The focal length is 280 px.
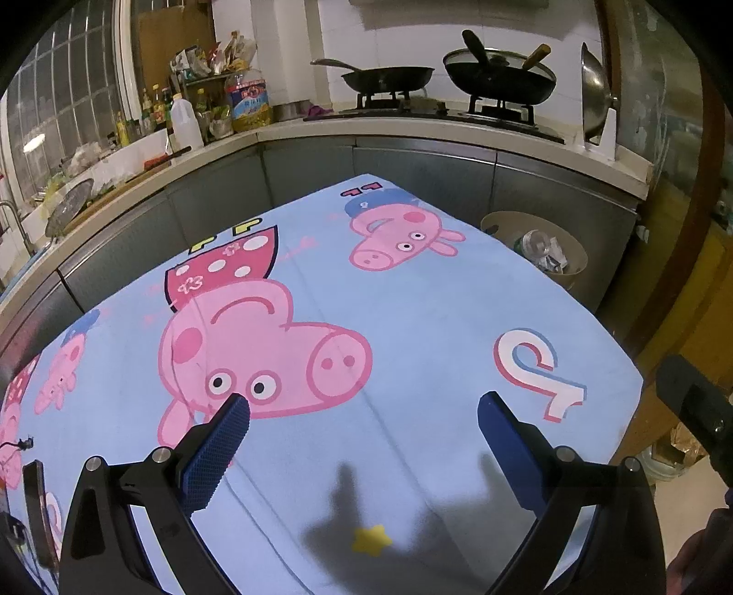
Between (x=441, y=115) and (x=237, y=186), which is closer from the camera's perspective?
(x=441, y=115)

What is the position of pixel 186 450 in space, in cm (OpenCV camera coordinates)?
(-5.5, 4.3, 6.8)

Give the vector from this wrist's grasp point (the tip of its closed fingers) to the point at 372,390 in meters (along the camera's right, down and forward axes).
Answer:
(0.008, 0.028, 0.095)

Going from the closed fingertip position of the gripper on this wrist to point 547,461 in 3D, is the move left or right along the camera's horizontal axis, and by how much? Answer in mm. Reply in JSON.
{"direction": "right", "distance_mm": 55}

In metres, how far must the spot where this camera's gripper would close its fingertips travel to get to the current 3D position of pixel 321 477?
0.103

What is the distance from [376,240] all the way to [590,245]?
0.519m

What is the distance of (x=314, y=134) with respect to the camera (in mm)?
672

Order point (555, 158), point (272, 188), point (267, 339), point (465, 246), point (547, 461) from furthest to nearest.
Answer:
1. point (272, 188)
2. point (555, 158)
3. point (465, 246)
4. point (267, 339)
5. point (547, 461)

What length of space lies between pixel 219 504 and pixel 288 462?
0.235ft

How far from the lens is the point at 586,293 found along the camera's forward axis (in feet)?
1.795

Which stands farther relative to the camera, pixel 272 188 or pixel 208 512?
pixel 272 188

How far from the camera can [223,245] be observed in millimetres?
405

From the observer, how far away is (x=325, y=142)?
2.241 feet

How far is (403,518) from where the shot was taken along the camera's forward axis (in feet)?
0.512

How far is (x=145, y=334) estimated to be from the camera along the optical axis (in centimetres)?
28.3

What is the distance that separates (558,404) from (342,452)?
19.3cm

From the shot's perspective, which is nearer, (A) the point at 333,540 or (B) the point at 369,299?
(A) the point at 333,540

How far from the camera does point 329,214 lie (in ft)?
1.410

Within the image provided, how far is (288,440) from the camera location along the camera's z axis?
0.199 meters

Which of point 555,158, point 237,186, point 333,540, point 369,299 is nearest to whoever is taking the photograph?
point 333,540

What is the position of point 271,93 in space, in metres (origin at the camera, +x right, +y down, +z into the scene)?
(-0.411, -0.996, 0.925)

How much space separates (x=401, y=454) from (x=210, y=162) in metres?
0.883

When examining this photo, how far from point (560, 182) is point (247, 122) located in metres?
1.076

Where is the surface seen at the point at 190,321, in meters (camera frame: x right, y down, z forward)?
(-0.206, 0.008, 0.291)

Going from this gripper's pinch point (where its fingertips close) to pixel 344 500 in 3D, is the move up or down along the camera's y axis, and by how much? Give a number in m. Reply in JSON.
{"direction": "down", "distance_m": 0.098}

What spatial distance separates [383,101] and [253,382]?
88.5 centimetres

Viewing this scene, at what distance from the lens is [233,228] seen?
1.462 feet
